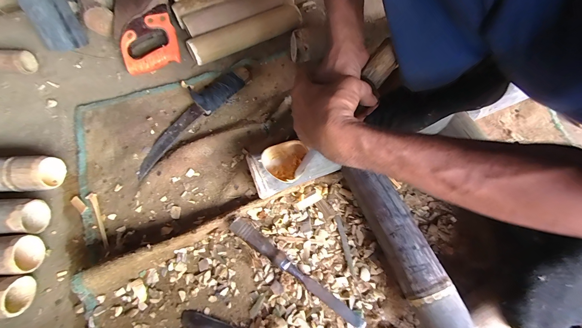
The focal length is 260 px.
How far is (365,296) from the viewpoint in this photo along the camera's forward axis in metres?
0.395

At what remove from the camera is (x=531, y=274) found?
32.9 centimetres

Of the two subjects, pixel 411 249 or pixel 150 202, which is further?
pixel 150 202

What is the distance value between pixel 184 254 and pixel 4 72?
54.0cm

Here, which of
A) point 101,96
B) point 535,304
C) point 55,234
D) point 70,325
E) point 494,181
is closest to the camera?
point 494,181

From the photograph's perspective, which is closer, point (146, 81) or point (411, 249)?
point (411, 249)

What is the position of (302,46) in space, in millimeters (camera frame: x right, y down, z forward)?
(23, -246, 548)

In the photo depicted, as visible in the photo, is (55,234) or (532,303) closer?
(532,303)

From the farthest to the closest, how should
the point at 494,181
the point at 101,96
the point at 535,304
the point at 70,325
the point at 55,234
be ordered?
the point at 101,96, the point at 55,234, the point at 70,325, the point at 535,304, the point at 494,181

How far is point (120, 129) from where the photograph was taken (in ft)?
1.670

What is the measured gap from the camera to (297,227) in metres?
0.441

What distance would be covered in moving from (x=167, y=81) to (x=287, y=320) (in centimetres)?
51.7

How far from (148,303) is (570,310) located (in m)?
0.554

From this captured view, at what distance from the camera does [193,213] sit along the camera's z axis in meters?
0.447

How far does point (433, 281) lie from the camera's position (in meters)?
0.345

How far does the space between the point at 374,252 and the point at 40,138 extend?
644 millimetres

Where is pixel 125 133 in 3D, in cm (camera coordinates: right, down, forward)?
(-32.0, -5.8, 50.5)

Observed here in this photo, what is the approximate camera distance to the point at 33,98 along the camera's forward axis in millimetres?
529

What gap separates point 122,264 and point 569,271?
57.7 cm

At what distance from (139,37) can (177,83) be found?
5.00 inches

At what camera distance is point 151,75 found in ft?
1.869

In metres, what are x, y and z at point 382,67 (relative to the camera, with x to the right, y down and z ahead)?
(0.122, -0.127, 0.346)

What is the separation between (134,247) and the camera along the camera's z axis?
0.420 metres
